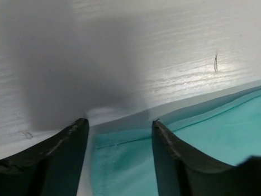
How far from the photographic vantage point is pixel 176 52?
149 mm

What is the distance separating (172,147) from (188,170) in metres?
0.03

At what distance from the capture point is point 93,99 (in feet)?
0.47

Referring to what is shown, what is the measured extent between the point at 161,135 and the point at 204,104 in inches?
3.19

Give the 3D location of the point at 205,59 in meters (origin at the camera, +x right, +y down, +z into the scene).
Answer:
(0.054, -0.028, 0.159)

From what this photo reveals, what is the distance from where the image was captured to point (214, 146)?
0.20 meters

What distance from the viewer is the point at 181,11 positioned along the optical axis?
0.14 meters

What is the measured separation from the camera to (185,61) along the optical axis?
0.507ft

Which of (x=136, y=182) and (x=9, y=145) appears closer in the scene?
(x=9, y=145)

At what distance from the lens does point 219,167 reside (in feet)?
0.23

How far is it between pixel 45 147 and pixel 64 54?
0.187 feet

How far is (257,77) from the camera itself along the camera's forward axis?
0.18 metres

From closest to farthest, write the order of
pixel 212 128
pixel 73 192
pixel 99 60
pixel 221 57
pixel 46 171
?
pixel 46 171, pixel 73 192, pixel 99 60, pixel 221 57, pixel 212 128

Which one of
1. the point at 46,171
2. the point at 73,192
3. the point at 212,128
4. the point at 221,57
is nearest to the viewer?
the point at 46,171

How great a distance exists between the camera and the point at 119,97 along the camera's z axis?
0.492ft

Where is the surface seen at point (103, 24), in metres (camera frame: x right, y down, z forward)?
(-0.015, -0.042, 0.126)

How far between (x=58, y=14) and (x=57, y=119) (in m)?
0.07

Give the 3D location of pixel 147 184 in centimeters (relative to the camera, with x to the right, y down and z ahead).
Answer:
(1.5, 7.8, 19.8)

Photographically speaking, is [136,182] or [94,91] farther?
[136,182]

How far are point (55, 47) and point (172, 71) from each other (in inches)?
3.10

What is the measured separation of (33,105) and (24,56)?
31 mm

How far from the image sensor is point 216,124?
19.0cm

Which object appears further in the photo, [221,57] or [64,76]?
[221,57]
